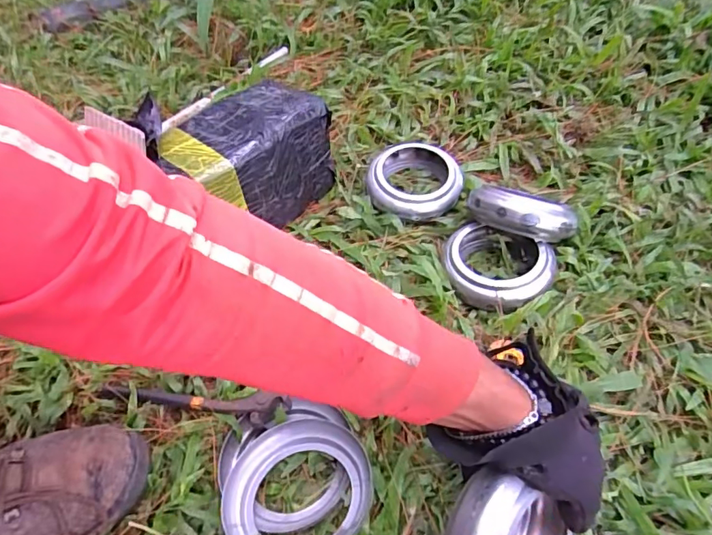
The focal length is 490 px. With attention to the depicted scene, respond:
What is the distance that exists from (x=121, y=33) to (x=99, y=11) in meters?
0.090

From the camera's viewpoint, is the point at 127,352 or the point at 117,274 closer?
the point at 117,274

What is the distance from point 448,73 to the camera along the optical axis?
84.4 cm

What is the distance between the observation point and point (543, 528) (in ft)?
1.354

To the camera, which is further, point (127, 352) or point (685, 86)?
point (685, 86)

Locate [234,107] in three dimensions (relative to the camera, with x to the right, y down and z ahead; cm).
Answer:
(-16.0, -21.2, 64.5)

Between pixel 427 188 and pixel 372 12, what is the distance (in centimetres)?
49.5

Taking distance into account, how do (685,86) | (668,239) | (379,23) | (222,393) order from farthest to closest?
(379,23) → (685,86) → (668,239) → (222,393)

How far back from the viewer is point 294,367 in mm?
256

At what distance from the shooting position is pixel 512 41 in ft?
2.882

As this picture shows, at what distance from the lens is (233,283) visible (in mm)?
227

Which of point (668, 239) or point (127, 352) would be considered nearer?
point (127, 352)

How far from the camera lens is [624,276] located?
0.566m

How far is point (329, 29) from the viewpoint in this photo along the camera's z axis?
1.008m

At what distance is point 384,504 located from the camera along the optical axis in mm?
435

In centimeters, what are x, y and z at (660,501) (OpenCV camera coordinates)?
(25.0, 19.3, 40.1)

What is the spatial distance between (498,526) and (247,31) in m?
0.980

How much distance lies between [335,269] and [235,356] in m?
0.067

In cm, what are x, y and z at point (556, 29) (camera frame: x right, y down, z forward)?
(37.4, -44.3, 90.8)

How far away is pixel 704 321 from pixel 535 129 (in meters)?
0.345

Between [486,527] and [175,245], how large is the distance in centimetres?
27.5

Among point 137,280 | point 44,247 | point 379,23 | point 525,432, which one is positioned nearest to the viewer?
point 44,247

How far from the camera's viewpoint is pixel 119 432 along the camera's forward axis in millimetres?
467
